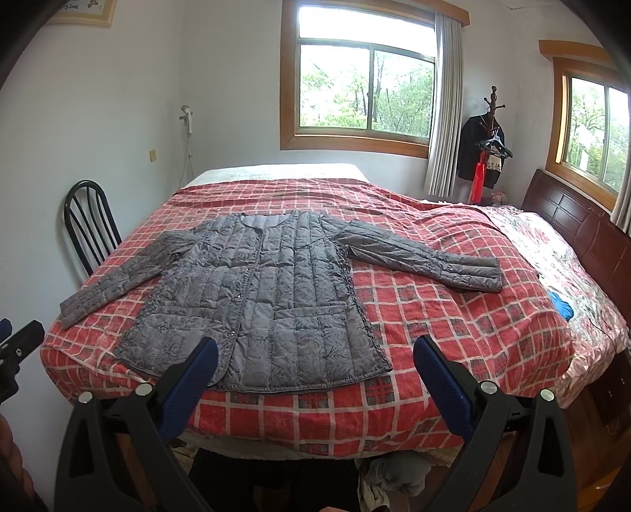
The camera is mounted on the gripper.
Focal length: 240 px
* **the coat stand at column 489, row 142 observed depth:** 1663 millimeters
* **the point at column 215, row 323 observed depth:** 373 millimeters
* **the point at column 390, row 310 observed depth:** 432 millimeters
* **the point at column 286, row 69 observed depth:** 1593 millimeters
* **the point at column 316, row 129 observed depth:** 2023 millimeters
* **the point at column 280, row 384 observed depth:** 297 millimeters
